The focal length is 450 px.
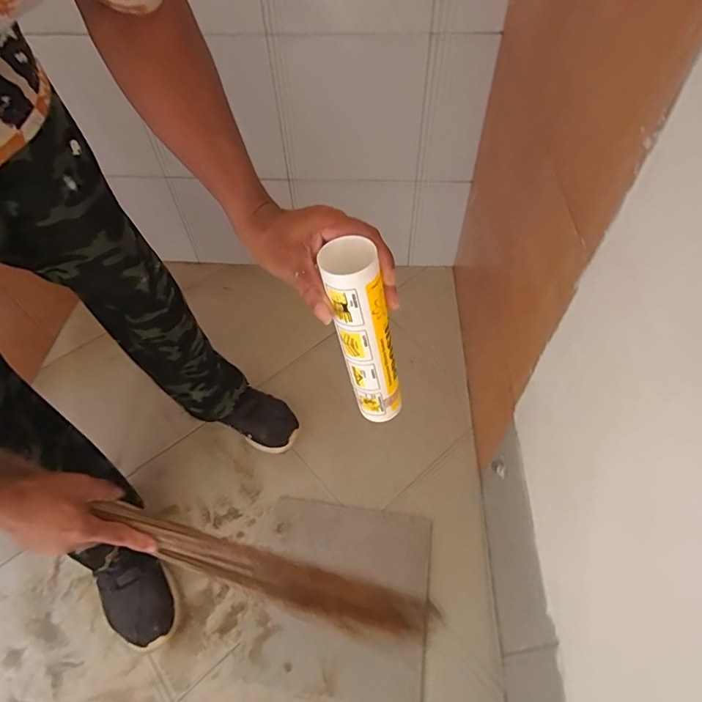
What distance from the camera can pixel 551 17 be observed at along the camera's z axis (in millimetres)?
609

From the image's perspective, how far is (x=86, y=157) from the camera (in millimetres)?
579

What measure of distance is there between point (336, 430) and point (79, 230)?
2.248ft

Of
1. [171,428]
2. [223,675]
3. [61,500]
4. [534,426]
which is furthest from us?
[171,428]

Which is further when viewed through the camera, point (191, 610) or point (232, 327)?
point (232, 327)

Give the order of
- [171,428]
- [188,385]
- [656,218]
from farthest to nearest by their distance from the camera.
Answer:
[171,428]
[188,385]
[656,218]

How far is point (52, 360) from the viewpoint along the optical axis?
1210mm

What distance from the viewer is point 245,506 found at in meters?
0.963

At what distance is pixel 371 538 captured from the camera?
0.904m

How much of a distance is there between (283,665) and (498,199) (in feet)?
3.108

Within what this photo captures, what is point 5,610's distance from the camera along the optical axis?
875 millimetres

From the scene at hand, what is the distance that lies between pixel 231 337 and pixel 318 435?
1.429ft

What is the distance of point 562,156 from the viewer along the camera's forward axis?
0.567m

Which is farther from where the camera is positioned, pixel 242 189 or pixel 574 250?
pixel 574 250

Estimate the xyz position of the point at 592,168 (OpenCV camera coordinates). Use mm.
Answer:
(254, -192, 478)

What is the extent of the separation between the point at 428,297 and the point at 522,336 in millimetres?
596

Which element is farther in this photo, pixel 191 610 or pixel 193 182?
pixel 193 182

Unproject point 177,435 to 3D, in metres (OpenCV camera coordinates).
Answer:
(-0.412, 0.201, 1.081)

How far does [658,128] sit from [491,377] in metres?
0.708

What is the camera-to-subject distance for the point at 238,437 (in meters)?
1.071

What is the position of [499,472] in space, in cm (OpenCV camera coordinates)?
(26.0, 21.3, 79.7)

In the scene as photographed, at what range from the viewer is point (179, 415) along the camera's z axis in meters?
1.113

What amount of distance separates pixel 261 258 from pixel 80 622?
2.811 feet
